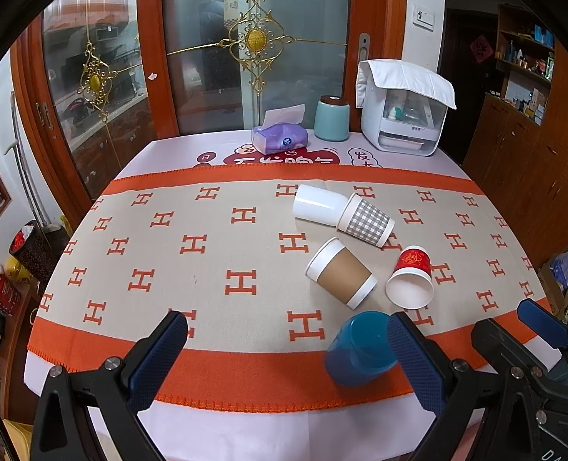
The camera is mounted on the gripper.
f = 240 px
Question: When you look at this picture and think about how far things are from the camera, which would you say is nearer, the spot at pixel (318, 149) or the spot at pixel (426, 271)? Reply in plain English.
Answer: The spot at pixel (426, 271), I think.

Question: What depth would a depth sensor at the camera report for the spot at pixel (236, 85)? Reply in plain English.
Answer: 68.9 cm or so.

Question: Is the spot at pixel (129, 337) less than 10 cm away from where the picture was taken? (yes/no)
Answer: No.

Question: Distance of the spot at pixel (209, 398) from camera < 10 cm? (yes/no)
Answer: No.

Question: depth check: the spot at pixel (400, 222) beyond the spot at pixel (279, 312)? (yes/no)
Answer: Yes.

